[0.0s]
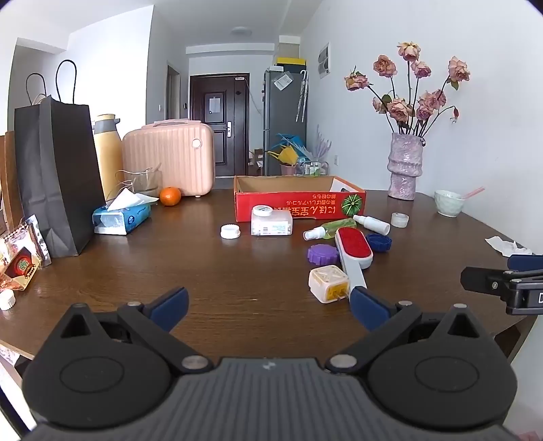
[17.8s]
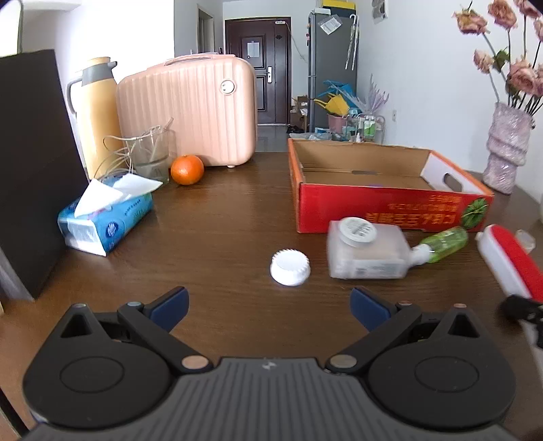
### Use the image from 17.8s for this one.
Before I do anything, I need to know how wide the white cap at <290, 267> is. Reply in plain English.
The true width of the white cap at <290, 267> is 1.7 in.

